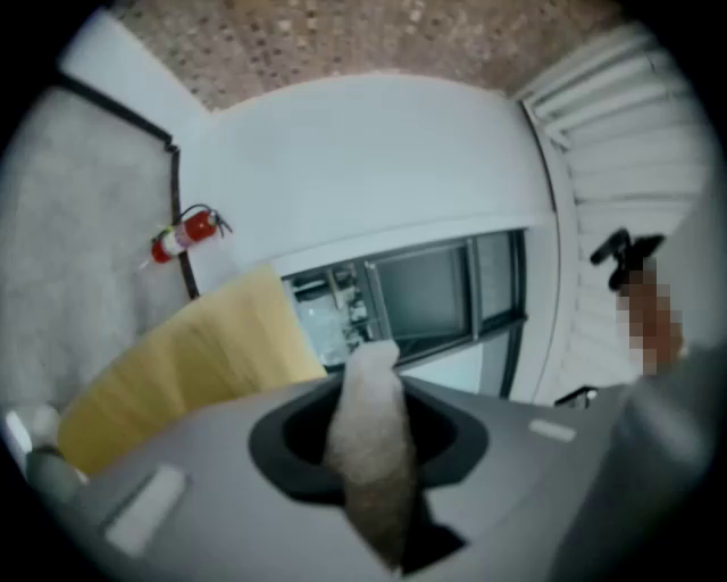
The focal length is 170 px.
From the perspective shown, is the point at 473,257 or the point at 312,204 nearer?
the point at 312,204

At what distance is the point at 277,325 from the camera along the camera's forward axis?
0.469m

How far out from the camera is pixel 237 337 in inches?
11.43

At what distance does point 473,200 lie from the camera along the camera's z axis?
838mm

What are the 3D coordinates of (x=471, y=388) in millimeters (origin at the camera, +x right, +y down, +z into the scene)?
(1138, 1059, 1540)

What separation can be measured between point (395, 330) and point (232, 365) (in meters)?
1.390

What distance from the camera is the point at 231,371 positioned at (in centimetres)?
24.4

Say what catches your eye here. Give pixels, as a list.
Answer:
- white cloth [369,438]

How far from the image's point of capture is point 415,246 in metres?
1.113

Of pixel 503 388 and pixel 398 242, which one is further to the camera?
pixel 503 388

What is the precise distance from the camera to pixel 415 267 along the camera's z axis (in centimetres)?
139.3

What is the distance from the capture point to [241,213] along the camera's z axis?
0.708m

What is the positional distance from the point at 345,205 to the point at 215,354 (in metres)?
0.771

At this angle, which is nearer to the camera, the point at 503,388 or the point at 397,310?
the point at 397,310

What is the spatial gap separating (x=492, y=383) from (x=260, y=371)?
2496 millimetres

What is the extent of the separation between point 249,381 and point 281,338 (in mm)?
192

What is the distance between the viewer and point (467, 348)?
1342 millimetres

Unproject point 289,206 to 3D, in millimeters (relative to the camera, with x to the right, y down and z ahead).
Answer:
(-375, -407, 737)
